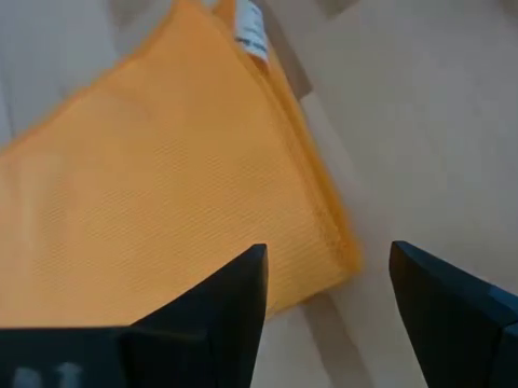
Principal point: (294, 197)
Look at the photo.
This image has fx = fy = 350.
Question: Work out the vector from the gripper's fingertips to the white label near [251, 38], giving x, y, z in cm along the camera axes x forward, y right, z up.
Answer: (5.1, -3.0, 9.3)

